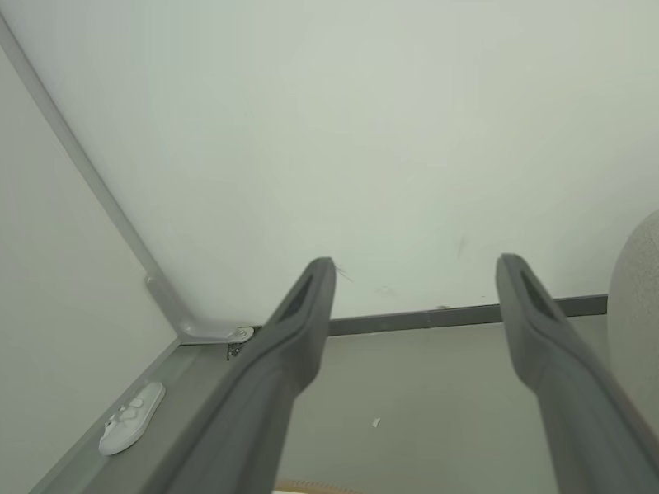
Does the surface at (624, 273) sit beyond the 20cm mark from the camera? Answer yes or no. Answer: yes
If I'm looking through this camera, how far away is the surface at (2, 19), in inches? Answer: Roughly 31.1in.
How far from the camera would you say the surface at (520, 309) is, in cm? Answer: Estimated at 8.2cm.
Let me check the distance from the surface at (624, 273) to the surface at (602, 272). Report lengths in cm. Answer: Just about 30.5cm.
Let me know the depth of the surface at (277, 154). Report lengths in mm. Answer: Roughly 750mm from the viewpoint.
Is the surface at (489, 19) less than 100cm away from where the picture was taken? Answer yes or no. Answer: yes
